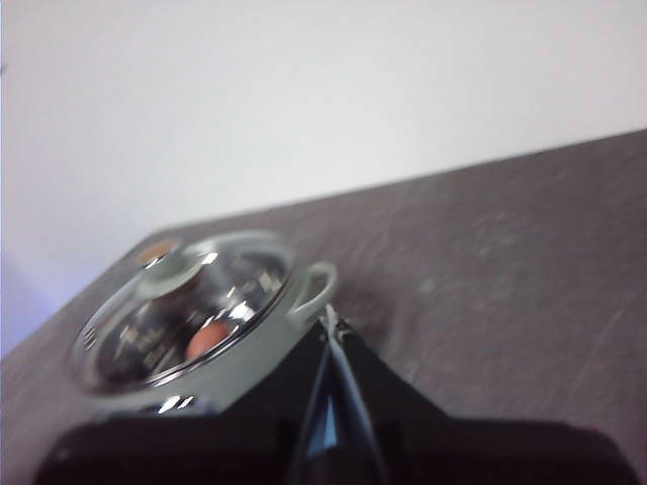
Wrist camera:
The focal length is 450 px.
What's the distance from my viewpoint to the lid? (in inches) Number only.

20.8

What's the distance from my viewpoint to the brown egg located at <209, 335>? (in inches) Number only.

18.5

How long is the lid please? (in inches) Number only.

8.8

